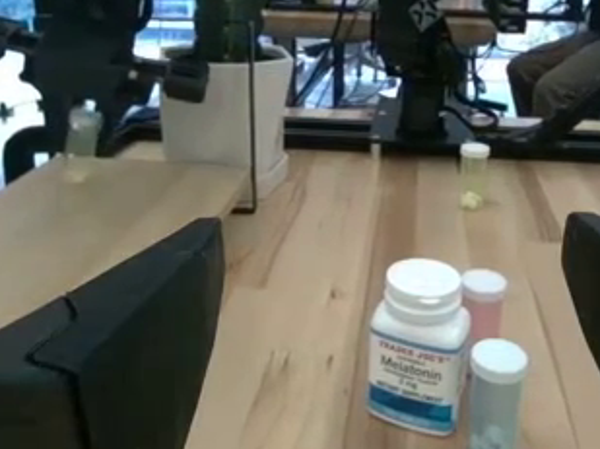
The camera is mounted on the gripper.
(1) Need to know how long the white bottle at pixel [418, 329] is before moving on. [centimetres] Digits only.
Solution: 9.0
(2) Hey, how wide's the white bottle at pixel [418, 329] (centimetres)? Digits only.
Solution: 4.9
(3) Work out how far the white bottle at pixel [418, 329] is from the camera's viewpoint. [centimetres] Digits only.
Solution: 31.5
